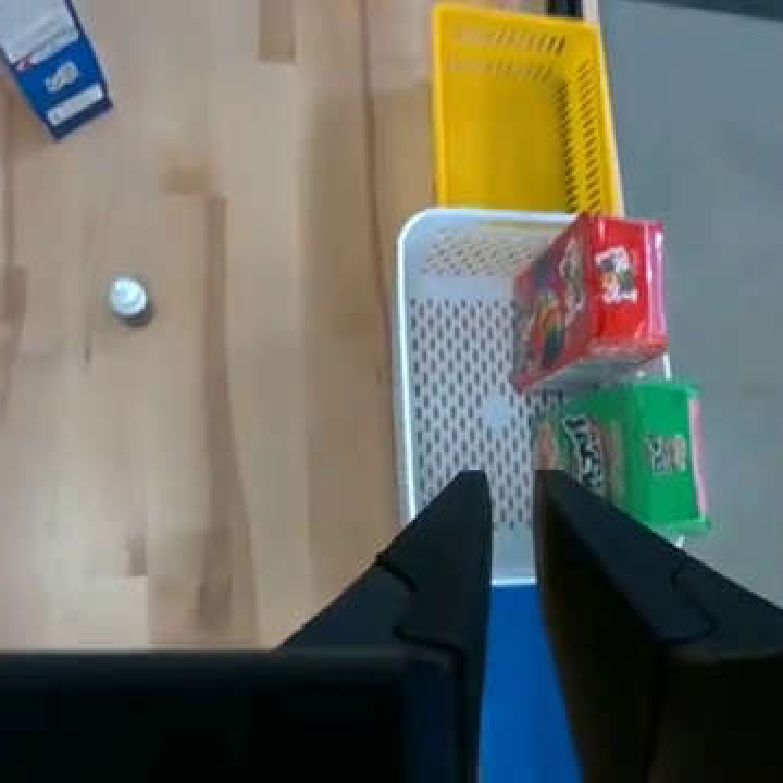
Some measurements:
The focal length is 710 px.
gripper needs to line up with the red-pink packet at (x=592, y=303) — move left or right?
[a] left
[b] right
b
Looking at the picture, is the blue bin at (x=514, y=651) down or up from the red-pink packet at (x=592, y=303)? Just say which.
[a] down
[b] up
a
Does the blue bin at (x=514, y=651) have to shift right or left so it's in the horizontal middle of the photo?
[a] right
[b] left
b
